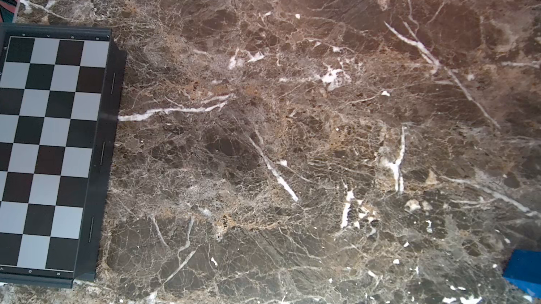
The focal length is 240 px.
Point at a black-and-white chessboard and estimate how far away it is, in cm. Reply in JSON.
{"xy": [31, 201], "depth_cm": 23.5}
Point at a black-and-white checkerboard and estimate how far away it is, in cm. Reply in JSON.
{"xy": [24, 222], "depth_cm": 23.2}
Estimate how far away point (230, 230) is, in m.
0.262
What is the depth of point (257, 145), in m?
0.276
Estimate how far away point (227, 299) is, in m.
0.252
